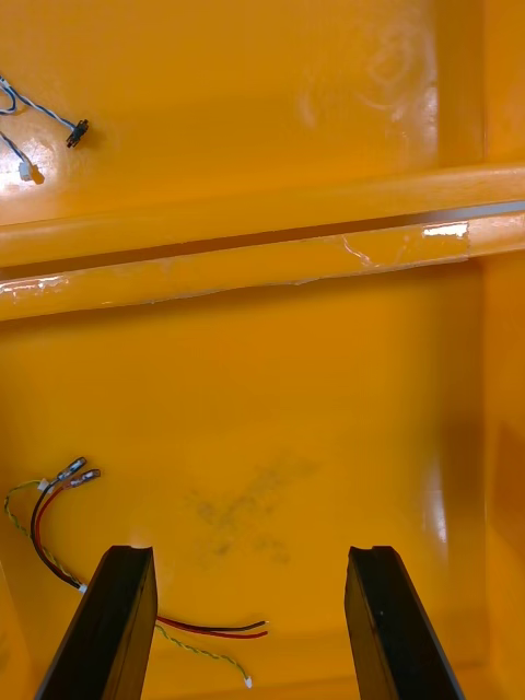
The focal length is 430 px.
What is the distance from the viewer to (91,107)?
0.684 ft

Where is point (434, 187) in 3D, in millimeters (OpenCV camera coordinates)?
(67, -60, 159)

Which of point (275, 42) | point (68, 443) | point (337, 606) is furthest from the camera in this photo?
point (337, 606)

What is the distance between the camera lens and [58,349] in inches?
9.25

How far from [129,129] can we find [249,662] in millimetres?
327

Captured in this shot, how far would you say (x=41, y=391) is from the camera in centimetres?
24.0

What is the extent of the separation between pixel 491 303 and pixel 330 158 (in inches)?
4.52

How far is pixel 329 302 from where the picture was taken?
23.2cm

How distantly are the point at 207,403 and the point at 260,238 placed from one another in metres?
0.111

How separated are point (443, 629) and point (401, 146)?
296mm

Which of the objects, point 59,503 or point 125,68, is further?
point 59,503

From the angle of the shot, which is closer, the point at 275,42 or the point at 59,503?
the point at 275,42

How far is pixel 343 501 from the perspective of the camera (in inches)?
10.13

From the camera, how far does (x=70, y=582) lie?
264mm

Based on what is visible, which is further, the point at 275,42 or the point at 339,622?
the point at 339,622

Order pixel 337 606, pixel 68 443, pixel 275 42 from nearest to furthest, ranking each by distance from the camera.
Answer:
1. pixel 275 42
2. pixel 68 443
3. pixel 337 606

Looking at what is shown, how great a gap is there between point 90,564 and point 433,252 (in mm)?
260

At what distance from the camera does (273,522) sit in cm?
25.9

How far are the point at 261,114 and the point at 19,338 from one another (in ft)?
0.567

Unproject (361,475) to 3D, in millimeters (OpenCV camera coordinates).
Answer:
(64, 74, 254)

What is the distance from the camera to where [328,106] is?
21.1 cm

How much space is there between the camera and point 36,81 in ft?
0.675

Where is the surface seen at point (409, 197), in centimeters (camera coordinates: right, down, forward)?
(5.8, -5.6, 15.9)
